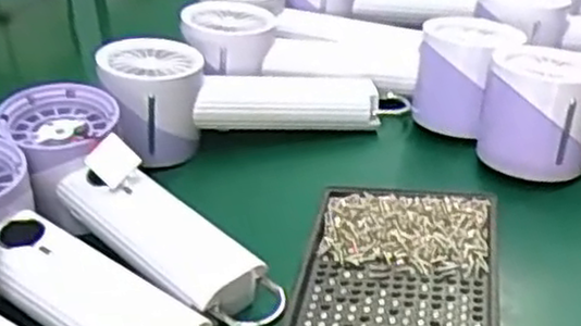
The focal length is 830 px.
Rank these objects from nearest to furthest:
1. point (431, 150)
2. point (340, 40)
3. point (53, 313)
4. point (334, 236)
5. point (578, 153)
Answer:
point (53, 313) → point (334, 236) → point (578, 153) → point (431, 150) → point (340, 40)

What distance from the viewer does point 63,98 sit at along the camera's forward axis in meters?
0.468

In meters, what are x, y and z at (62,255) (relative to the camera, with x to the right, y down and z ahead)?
(-0.102, 0.042, 0.377)

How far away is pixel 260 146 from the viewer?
0.533m

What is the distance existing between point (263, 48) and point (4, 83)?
1.204m

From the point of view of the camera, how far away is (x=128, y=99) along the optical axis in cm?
49.2

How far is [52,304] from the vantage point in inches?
14.09

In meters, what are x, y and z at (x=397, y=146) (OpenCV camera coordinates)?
(0.069, -0.011, 0.534)

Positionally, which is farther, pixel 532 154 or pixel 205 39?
pixel 205 39

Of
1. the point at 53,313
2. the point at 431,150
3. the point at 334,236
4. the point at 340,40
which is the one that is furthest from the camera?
the point at 340,40

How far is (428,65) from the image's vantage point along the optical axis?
0.536 meters

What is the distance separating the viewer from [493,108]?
475 millimetres

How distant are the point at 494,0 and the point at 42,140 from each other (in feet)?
1.067

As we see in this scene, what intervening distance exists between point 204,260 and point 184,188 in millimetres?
132

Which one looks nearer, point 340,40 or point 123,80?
point 123,80

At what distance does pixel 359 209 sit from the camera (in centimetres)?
42.4

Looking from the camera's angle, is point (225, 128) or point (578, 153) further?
point (225, 128)

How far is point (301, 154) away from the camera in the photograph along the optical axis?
0.533 metres

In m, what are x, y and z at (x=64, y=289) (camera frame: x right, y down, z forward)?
(-0.097, 0.055, 0.363)

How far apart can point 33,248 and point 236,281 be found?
3.63 inches

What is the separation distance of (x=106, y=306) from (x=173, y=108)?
0.169 m

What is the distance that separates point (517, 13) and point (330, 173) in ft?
0.574

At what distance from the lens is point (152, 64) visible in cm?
50.9
